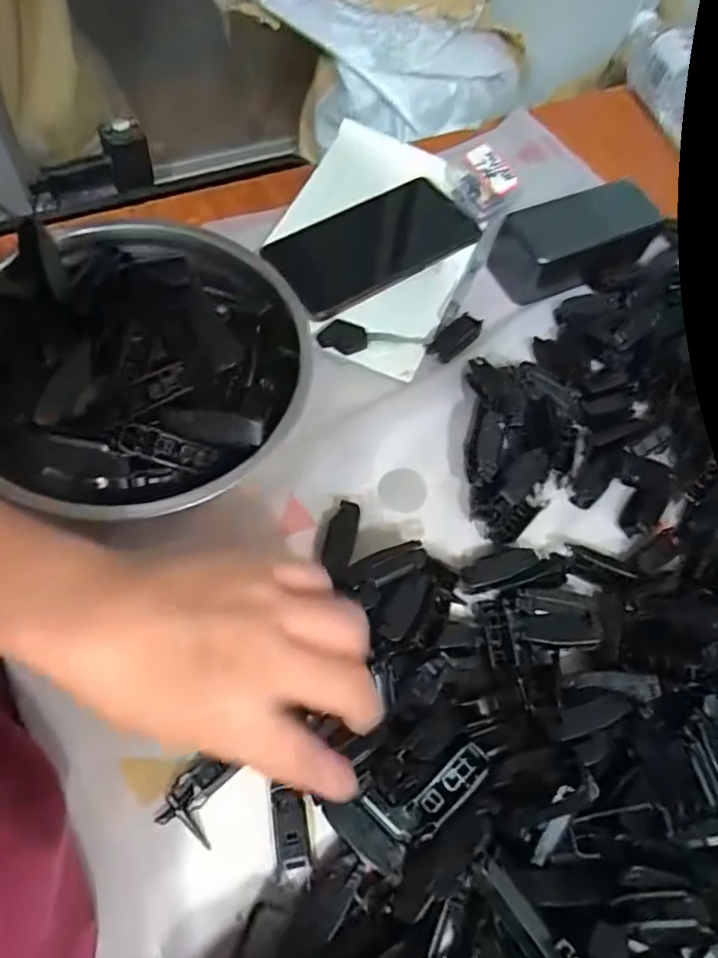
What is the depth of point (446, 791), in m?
0.291
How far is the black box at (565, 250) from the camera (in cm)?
47.9
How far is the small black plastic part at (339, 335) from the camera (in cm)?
43.6
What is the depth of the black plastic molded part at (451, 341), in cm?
44.3
